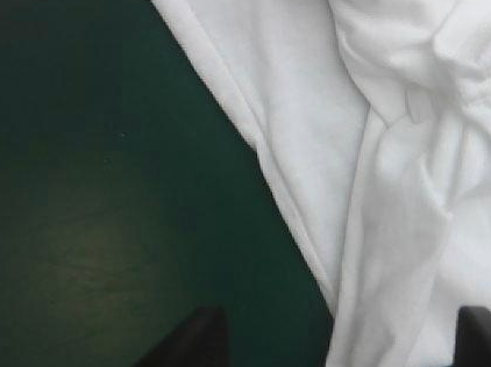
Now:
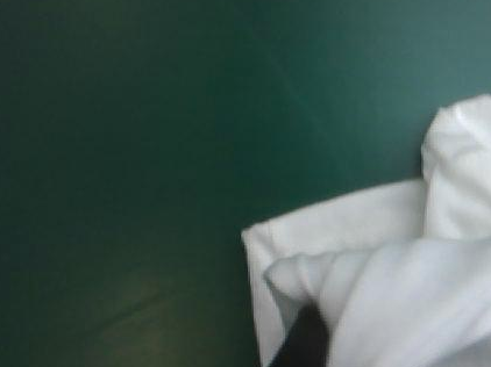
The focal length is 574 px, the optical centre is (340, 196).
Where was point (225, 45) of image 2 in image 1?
out of view
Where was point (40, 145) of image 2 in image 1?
out of view
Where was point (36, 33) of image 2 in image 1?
out of view
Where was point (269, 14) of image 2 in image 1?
out of view
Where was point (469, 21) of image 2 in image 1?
out of view
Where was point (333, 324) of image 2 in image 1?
moved
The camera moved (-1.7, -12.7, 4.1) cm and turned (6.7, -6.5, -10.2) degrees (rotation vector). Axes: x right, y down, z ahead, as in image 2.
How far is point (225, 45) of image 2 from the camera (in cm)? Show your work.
Same point in image 1: out of view, so can't triangulate
Depth by eye ≈ 21.9 cm
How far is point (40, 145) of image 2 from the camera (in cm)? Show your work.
Same point in image 1: out of view, so can't triangulate
Depth by eye ≈ 22.6 cm
